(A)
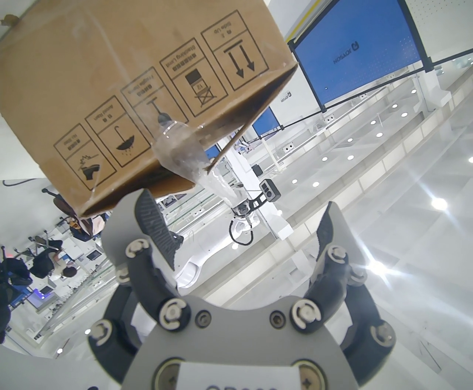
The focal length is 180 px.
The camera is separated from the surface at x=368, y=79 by 1.9 m.
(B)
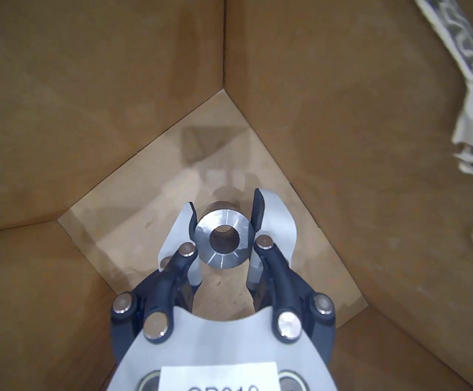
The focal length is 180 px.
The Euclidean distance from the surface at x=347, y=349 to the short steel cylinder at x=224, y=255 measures 0.2 m.
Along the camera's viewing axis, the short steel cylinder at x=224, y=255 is 0.1 m out.
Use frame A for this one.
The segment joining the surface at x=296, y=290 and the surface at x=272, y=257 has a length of 1.3 m.
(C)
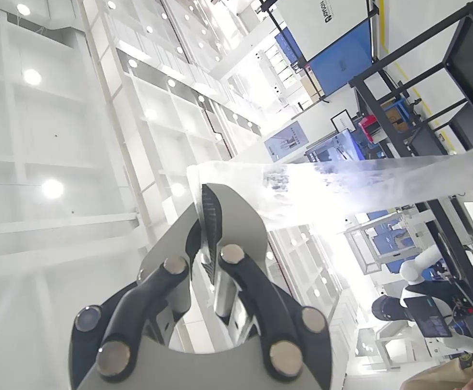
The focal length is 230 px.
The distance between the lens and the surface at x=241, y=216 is 0.1 m.
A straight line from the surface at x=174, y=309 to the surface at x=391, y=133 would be 0.9 m long.
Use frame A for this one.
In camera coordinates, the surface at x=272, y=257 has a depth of 6.5 m.
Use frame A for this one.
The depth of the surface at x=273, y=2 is 1.4 m.
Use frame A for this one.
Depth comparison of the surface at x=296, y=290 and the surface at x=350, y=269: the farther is the surface at x=296, y=290.
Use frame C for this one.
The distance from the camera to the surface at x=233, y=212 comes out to 0.1 m.
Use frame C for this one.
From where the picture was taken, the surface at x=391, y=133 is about 0.8 m away.
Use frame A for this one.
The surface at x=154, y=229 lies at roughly 0.1 m from the camera.
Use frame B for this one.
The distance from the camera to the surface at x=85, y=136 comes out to 0.1 m.
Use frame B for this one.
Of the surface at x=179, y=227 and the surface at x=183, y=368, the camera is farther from the surface at x=179, y=227.
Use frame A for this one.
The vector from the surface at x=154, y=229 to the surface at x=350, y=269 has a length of 0.1 m.
